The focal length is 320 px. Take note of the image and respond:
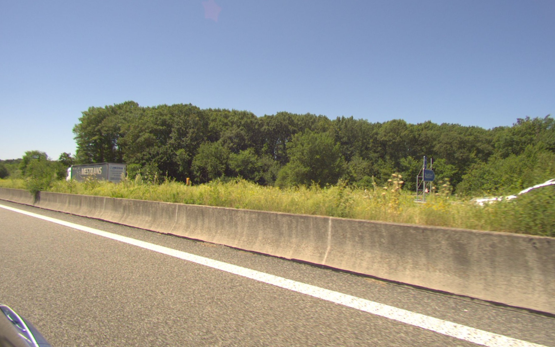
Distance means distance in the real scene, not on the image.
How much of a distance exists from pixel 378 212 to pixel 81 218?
10.8 metres

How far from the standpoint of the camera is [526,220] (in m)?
3.83

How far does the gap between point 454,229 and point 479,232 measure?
290mm

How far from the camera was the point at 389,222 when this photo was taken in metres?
4.59

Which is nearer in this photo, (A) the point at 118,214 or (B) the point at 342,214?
(B) the point at 342,214

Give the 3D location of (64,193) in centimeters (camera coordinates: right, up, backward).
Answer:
(-942, -87, -1395)

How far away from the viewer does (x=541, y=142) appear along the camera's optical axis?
158ft

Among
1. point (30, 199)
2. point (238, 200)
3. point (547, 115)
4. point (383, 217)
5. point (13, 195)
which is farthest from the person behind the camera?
point (547, 115)

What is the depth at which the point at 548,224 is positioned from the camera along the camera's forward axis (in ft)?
11.7

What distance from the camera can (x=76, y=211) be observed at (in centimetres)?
1222

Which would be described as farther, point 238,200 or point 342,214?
point 238,200

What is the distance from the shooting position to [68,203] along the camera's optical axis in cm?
1317

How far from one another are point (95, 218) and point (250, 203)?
21.6 feet

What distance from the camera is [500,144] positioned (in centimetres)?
6346

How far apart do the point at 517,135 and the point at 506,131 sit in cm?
438

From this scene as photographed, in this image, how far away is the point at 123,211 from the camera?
9865mm

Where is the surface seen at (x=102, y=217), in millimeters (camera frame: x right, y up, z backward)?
(-5842, -1444, -10555)

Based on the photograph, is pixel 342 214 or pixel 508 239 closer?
pixel 508 239

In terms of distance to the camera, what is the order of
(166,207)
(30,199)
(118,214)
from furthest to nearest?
(30,199), (118,214), (166,207)

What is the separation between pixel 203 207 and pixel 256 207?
4.72ft

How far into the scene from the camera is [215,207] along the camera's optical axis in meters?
6.96

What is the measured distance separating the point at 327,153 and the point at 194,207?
44.5 m

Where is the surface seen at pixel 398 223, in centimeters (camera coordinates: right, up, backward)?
(168, -68, -439)
